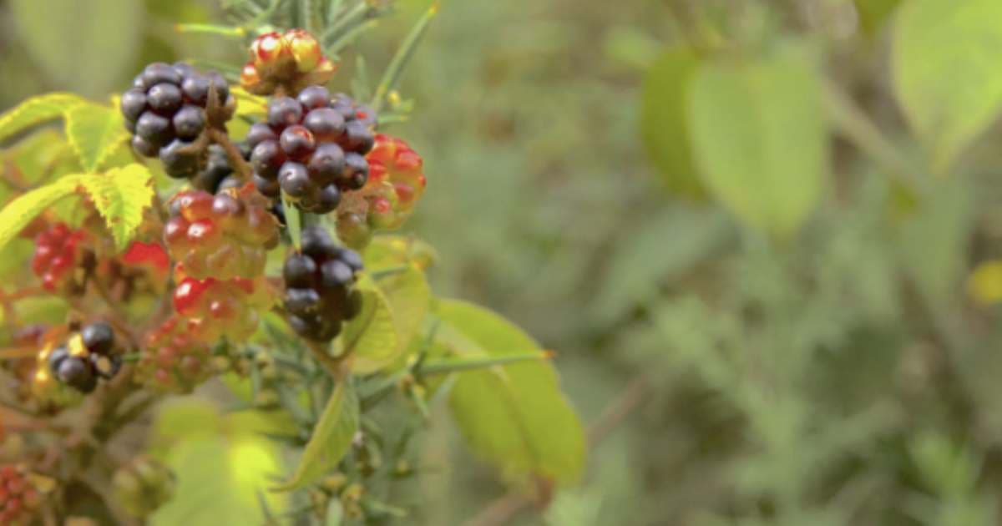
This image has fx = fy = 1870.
Q1. is the ripe blackberry at (311, 149) closer than 30cm to the camera
[A] Yes
[B] No
A1. A

Q2. Looking at this photo, what's the depth of the blurred leaf at (761, 139)?
[A] 63.4cm
[B] 21.7cm
[C] 44.4cm
[D] 31.1cm
A2. C

Q3. Camera-to-point (113, 284) range?
[A] 52.2cm
[B] 27.6cm
[C] 14.6cm
A3. B

Q4. distance from camera to point (250, 260)?
[A] 52.6cm
[B] 24.5cm
A4. B

Q5. Please tell me the depth of point (713, 25) as seen from the camera.
[A] 179.0cm
[B] 91.8cm
[C] 348.9cm
[D] 47.1cm
A5. D

Q6. what is distance between the ripe blackberry at (311, 149) and the blurred leaf at (761, 139)
[A] 10.1cm
[B] 22.5cm
[C] 33.5cm
[D] 15.0cm
A6. B

Q7. Checking: how far is point (714, 71) from my camera right now?
[A] 28.5cm
[B] 72.7cm
[C] 17.9cm
[D] 45.5cm
A7. D

